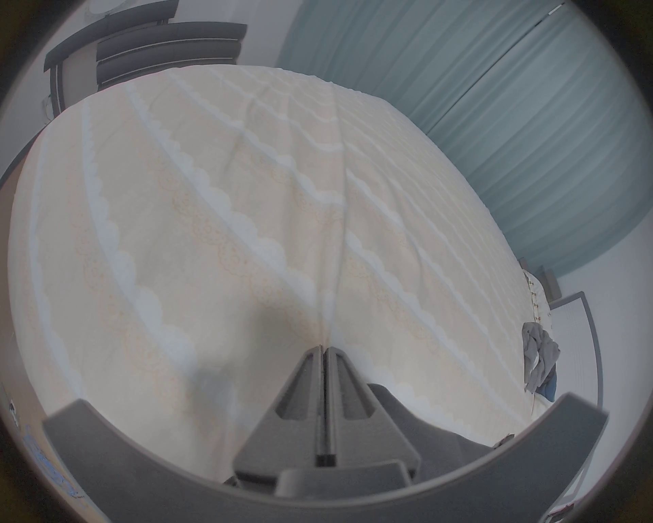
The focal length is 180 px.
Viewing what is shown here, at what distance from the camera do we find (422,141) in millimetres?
601

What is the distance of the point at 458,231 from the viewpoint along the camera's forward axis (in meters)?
0.302

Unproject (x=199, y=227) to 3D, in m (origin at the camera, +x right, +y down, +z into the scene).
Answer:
(-0.084, -0.023, 0.101)

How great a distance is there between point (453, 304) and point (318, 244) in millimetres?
193

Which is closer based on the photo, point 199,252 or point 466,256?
point 199,252

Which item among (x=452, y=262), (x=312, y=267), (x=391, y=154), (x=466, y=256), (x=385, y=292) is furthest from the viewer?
(x=391, y=154)

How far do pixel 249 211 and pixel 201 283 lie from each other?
6.1cm

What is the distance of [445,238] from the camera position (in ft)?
0.833

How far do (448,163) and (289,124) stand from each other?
0.829 metres

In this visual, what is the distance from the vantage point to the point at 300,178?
157 mm

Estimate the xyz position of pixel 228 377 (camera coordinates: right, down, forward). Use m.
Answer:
(-0.052, 0.062, 0.077)

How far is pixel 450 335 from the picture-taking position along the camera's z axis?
0.167 metres

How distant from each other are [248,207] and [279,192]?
3.1 cm

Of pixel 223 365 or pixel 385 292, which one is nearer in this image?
pixel 223 365

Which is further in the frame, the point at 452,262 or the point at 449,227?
the point at 449,227

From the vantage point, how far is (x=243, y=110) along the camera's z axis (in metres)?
0.173

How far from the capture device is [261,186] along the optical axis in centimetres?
13.5

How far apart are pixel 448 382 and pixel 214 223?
10.21 inches

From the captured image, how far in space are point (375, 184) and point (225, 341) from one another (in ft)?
0.759

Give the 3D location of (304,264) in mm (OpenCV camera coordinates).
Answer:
(-15, 2, 123)

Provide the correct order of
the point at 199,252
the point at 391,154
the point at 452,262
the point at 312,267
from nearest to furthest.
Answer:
the point at 199,252
the point at 312,267
the point at 452,262
the point at 391,154

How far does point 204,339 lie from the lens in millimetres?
80

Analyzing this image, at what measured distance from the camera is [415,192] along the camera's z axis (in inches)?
10.66
